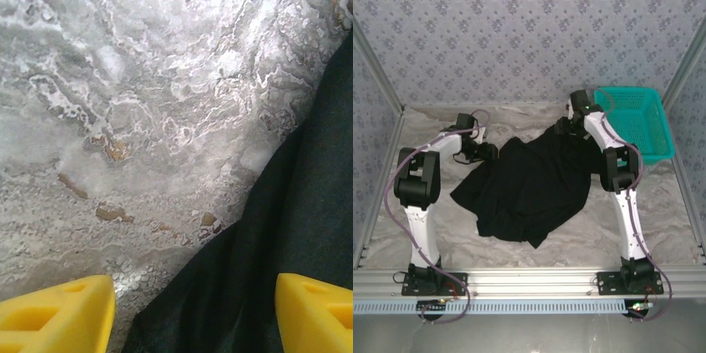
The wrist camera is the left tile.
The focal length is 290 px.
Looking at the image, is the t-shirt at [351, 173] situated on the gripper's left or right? It's right for the t-shirt at [351, 173].
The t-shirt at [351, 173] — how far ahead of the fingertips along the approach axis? Still 2.4 cm.
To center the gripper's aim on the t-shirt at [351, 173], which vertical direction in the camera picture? Up.
